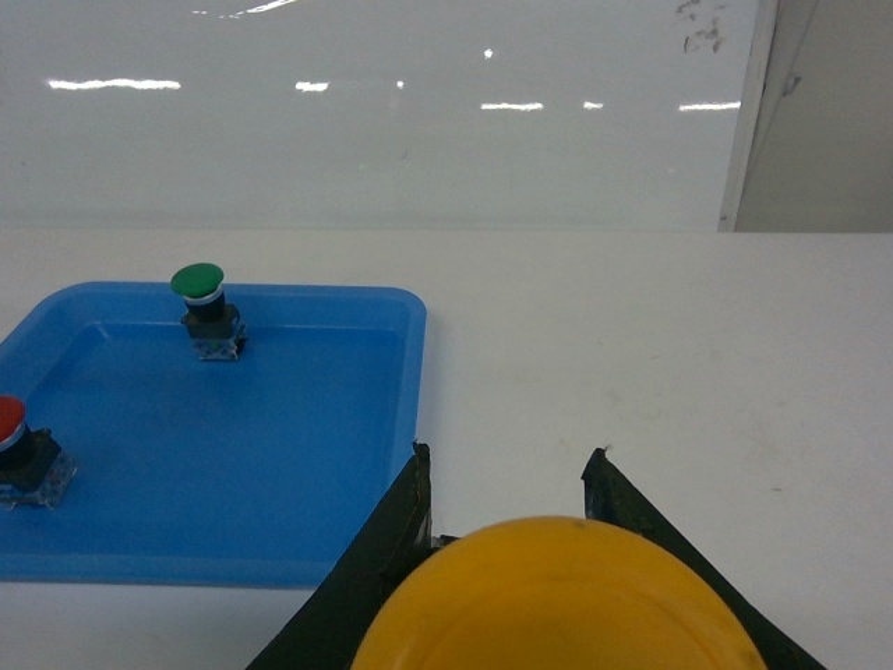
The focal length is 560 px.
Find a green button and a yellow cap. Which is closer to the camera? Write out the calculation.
Green button: at (197, 279), depth ≈ 41.1 cm
Yellow cap: at (550, 592), depth ≈ 6.5 cm
Compare the depths: 6.5 < 41.1
Closer: yellow cap
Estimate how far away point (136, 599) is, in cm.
31.6
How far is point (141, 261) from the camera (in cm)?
56.8
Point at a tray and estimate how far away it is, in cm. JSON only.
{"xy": [237, 473], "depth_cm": 37.6}
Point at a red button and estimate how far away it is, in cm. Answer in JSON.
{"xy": [10, 405], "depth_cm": 32.1}
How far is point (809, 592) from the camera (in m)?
0.327
